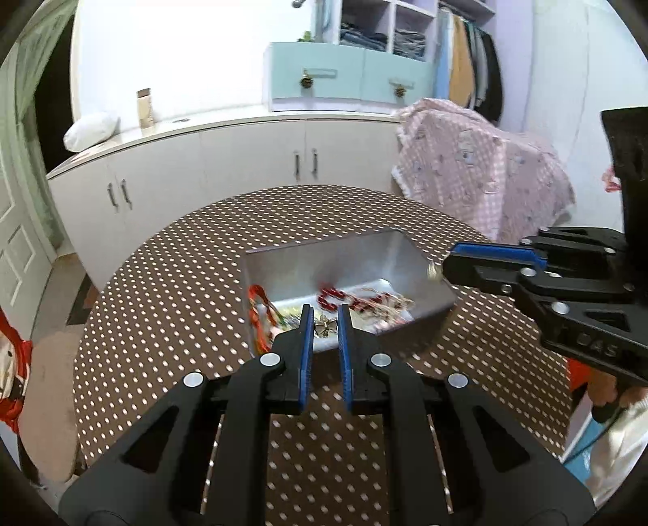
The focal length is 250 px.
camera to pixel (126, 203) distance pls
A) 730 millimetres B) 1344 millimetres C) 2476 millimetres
A)
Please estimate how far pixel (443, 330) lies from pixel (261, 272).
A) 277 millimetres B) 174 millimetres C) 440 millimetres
B)
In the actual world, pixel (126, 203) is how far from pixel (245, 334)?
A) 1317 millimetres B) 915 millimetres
B)
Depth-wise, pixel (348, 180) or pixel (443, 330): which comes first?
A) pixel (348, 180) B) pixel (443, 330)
B)
